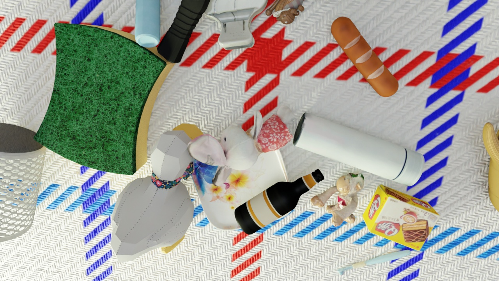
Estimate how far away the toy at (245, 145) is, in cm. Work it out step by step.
Opposite edges: (203, 163), (292, 111)
Physical span across the line of sight ≈ 18.2 cm
Span in pixels = √((292 - 203)² + (163 - 111)²) = 103 px
Focal length ≈ 360 px
Depth = focal length × physical span / span in pixels = 360 × 18.2 / 103 = 63.6 cm
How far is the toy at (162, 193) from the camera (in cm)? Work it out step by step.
Opposite edges: (182, 123), (167, 252)
Physical span across the line of sight ≈ 23.5 cm
Span in pixels = √((182 - 167)² + (252 - 123)²) = 130 px
Depth = focal length × physical span / span in pixels = 360 × 23.5 / 130 = 65.1 cm
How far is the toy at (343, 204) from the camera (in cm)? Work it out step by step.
Opposite edges: (310, 199), (357, 199)
Physical span across the line of sight ≈ 9.0 cm
Span in pixels = 357 - 310 = 47 px
Depth = focal length × physical span / span in pixels = 360 × 9.0 / 47 = 68.9 cm
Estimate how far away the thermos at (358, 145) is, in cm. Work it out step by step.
Opposite edges: (295, 127), (422, 172)
Physical span across the line of sight ≈ 24.7 cm
Span in pixels = √((422 - 295)² + (172 - 127)²) = 135 px
Depth = focal length × physical span / span in pixels = 360 × 24.7 / 135 = 65.9 cm
